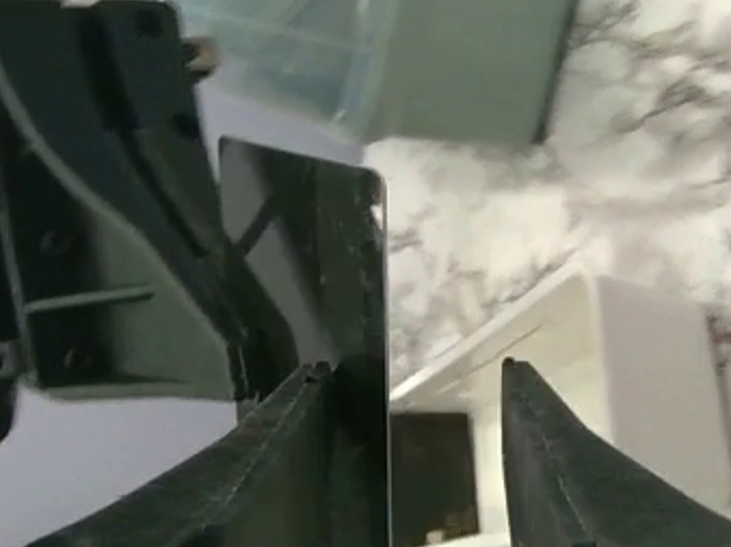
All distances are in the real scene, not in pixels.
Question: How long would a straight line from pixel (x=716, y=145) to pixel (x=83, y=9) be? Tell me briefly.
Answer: It comes to 24.2 centimeters.

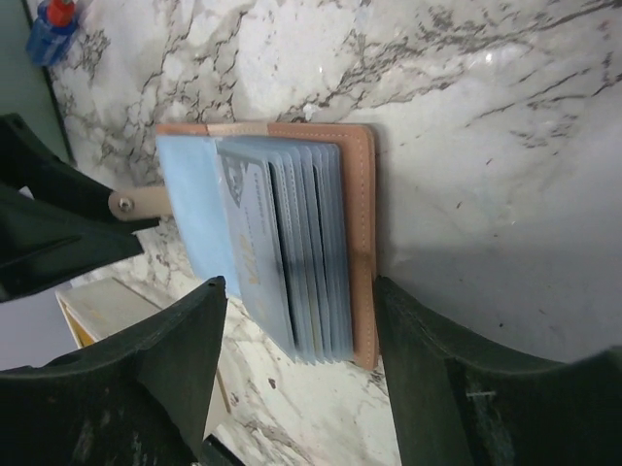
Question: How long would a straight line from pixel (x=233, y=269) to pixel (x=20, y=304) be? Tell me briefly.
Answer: It comes to 75.6 centimeters.

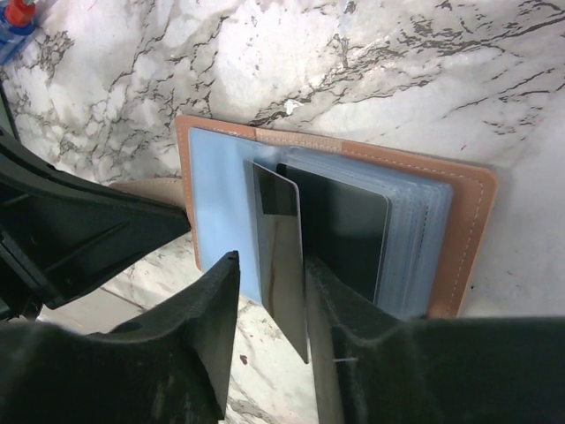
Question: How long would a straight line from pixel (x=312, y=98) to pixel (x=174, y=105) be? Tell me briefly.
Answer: It comes to 9.4 centimeters.

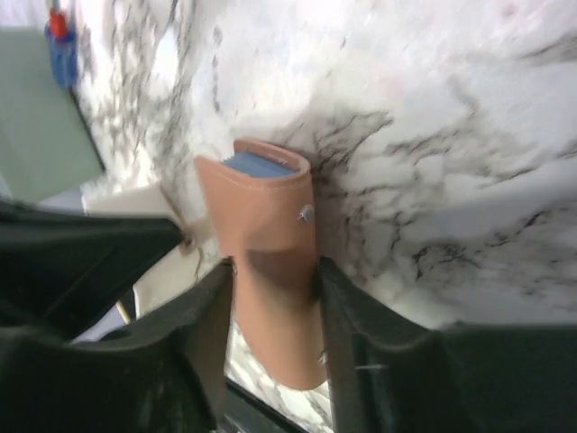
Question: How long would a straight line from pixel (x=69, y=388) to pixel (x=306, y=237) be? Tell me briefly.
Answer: It comes to 9.7 centimeters.

